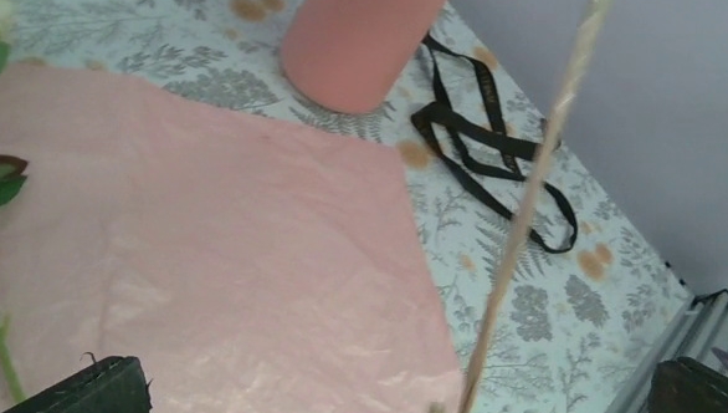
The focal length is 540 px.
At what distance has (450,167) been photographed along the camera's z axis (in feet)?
1.950

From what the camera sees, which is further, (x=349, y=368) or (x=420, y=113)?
(x=420, y=113)

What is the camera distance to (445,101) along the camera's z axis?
0.653m

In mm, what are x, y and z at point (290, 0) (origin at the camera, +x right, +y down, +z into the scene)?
(-87, -243, 633)

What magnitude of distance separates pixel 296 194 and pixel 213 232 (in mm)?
86

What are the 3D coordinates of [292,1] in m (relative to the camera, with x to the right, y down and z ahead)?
(-0.084, -0.242, 0.632)

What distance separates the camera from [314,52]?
508mm

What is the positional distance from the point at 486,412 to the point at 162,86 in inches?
15.28

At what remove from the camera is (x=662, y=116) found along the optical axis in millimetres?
724

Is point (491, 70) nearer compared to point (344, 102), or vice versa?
point (344, 102)

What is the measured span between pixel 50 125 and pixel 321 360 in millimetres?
260

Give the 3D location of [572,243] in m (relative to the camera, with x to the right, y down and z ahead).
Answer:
(0.243, 0.043, 0.616)

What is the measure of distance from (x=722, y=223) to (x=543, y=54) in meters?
0.351

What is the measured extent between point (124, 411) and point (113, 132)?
1.218 ft

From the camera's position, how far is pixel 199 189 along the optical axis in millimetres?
428

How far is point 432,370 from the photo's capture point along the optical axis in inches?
17.19

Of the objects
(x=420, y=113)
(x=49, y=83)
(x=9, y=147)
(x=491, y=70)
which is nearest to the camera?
(x=9, y=147)

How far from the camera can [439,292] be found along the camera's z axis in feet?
1.593

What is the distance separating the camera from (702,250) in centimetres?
73.9

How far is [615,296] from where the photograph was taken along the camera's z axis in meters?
0.611

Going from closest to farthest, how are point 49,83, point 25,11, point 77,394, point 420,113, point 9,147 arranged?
point 77,394 → point 9,147 → point 49,83 → point 25,11 → point 420,113

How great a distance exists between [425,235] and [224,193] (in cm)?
19.4

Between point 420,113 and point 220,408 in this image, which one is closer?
point 220,408
